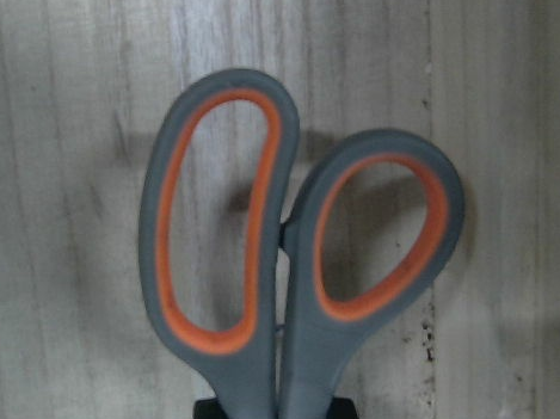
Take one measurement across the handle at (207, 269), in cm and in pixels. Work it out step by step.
Physical size ~ 3.4 cm
Edges: (140, 263), (273, 275)
Apparent size = sqrt((273 - 140)**2 + (275 - 263)**2) = 134 px
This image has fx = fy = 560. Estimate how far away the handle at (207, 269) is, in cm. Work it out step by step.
Depth = focal length * physical size / apparent size = 560 * 3.4 / 134 = 14.2 cm
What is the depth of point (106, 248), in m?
0.17
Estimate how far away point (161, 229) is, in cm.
14.1
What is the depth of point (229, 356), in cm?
13.7
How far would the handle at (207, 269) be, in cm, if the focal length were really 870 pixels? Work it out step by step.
Depth = focal length * physical size / apparent size = 870 * 3.4 / 134 = 22.1 cm
